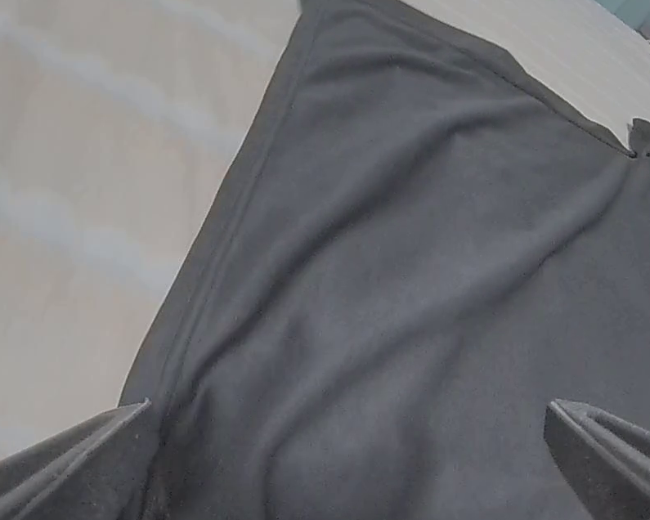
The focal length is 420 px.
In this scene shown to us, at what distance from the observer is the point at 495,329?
0.617ft

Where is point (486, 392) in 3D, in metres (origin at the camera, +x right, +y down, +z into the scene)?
(0.067, 0.057, 0.170)

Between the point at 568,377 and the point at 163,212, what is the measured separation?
20.2 centimetres

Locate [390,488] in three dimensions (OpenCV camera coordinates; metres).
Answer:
(0.022, 0.080, 0.140)

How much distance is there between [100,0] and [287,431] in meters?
0.234

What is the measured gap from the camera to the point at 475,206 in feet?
0.734

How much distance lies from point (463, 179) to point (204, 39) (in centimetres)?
16.6

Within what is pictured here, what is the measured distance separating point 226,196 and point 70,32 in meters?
0.122

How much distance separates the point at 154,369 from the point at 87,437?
5.6cm

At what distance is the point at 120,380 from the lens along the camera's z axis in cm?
13.1

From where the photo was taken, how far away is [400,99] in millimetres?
244

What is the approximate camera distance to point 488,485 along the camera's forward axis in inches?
6.08

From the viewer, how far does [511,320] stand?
195mm

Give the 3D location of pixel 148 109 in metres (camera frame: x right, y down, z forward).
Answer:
(-0.081, -0.066, 0.177)

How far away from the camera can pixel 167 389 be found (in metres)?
0.133

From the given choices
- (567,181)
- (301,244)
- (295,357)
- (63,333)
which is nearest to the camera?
(63,333)

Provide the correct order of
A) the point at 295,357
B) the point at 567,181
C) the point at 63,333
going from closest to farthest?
1. the point at 63,333
2. the point at 295,357
3. the point at 567,181

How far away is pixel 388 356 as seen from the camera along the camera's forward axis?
6.39 inches

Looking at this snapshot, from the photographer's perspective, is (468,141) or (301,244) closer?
(301,244)

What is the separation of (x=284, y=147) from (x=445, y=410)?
136 millimetres

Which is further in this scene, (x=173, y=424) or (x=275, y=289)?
(x=275, y=289)

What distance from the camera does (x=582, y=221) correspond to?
26.5 centimetres

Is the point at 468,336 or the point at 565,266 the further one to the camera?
the point at 565,266
